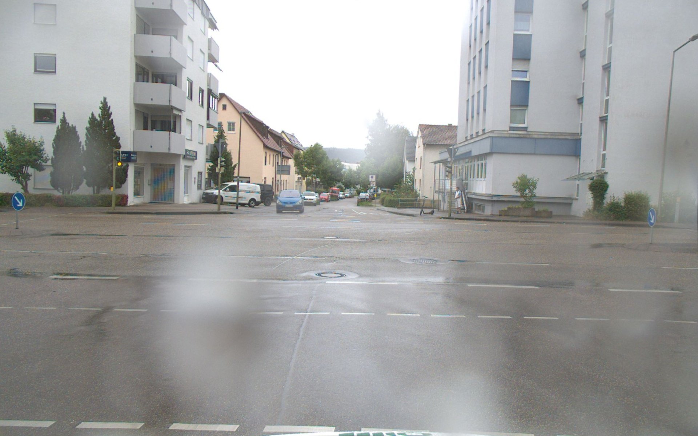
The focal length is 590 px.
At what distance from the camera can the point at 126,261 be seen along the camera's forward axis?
14.8 metres

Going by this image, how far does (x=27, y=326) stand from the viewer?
25.6 ft

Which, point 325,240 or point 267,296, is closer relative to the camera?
point 267,296

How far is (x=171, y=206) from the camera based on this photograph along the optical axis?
37211 mm

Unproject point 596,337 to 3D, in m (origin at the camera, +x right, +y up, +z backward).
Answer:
(3.09, -1.50, -7.51)

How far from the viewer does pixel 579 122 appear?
37046mm

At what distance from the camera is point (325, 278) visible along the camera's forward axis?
42.3 ft

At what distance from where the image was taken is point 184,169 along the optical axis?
40451 millimetres

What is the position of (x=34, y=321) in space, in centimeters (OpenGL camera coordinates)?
(-445, -141, -815)

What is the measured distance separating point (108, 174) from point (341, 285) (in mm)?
25228

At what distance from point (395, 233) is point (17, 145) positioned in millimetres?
22392

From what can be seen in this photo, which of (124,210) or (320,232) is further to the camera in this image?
(124,210)

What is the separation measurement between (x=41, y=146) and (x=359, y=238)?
21628 millimetres

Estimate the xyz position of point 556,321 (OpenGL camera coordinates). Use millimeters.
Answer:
(2970, -1497, -8640)

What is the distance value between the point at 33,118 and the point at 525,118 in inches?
1178

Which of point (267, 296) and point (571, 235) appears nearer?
point (267, 296)

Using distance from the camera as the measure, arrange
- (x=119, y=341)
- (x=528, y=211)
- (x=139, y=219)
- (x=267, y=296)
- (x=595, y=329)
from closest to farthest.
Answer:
(x=119, y=341)
(x=595, y=329)
(x=267, y=296)
(x=139, y=219)
(x=528, y=211)

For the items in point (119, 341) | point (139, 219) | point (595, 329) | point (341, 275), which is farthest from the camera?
point (139, 219)

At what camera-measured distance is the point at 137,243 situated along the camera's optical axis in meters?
18.4

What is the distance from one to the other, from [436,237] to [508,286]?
9.50 metres

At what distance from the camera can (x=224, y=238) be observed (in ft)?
65.8

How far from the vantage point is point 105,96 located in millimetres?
34643

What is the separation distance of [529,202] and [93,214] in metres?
23.4
